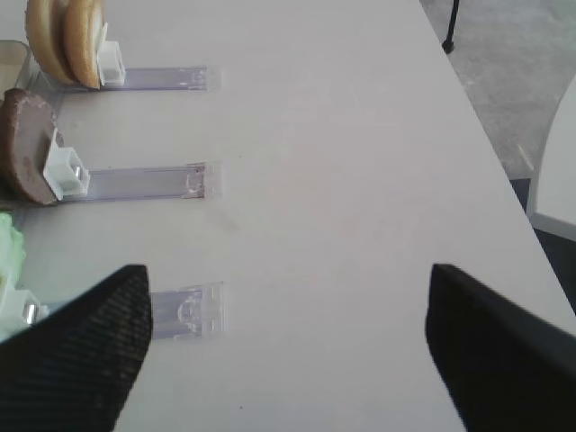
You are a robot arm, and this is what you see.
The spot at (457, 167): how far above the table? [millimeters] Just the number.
0
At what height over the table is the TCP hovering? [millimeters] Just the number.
205
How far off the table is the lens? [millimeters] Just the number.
318
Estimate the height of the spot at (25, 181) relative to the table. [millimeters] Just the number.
59
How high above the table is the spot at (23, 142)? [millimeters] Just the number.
76
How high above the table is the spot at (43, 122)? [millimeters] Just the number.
63
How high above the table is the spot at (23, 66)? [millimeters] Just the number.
20
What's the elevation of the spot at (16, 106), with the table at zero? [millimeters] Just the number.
95
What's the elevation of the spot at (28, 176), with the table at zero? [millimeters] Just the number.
59
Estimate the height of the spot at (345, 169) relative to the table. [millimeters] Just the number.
0
